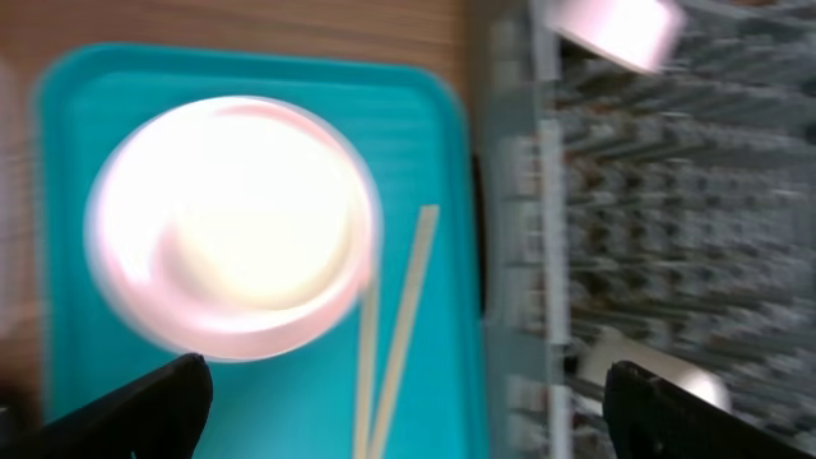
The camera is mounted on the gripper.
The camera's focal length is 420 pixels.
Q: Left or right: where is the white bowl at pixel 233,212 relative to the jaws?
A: Left.
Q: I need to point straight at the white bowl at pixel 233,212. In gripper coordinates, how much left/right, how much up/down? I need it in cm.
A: Left 12.8 cm, down 5.0 cm.
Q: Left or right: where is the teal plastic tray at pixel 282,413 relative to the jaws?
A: Left.
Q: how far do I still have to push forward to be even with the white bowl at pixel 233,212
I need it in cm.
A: Approximately 20.7 cm.
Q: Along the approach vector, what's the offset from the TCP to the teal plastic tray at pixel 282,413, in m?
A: Approximately 0.149 m.
